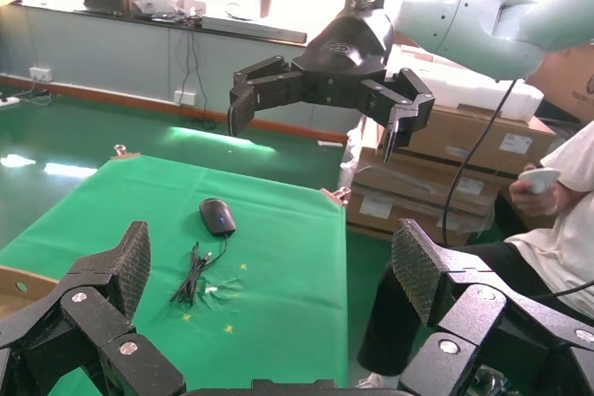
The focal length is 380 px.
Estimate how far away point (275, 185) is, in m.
0.916
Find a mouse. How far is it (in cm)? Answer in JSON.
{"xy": [216, 215], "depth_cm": 75.3}
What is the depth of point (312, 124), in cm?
298.0
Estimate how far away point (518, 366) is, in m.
0.100
